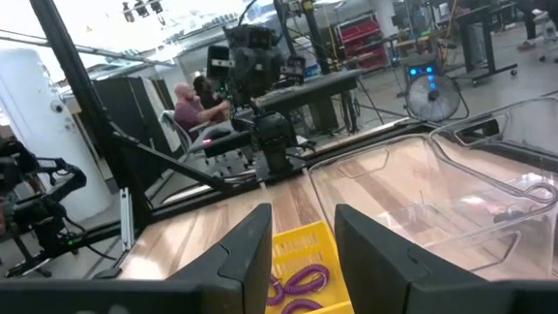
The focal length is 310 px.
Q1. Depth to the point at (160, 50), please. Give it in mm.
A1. 4305 mm

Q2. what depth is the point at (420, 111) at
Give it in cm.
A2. 337.4 cm

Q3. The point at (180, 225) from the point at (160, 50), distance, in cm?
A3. 419.2 cm

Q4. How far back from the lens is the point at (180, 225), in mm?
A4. 706 mm

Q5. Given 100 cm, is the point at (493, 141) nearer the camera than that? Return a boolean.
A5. true

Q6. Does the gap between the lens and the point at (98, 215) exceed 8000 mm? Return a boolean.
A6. false

